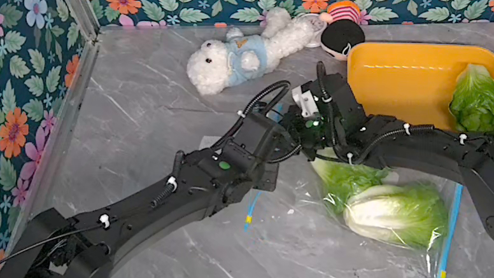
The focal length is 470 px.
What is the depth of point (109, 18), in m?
1.247
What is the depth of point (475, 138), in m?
0.582
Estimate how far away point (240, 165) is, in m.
0.672
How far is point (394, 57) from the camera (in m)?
1.114
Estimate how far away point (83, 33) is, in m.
1.245
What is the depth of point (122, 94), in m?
1.101
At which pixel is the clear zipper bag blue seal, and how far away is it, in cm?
(411, 212), 82.3 cm
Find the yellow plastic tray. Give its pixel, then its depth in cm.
(410, 80), 110.8 cm
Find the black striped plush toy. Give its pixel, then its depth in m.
(342, 28), 1.134 m
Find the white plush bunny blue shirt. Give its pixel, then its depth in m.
(212, 66), 1.045 m
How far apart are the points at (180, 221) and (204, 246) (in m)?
0.357
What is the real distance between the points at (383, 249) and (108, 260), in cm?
57.3
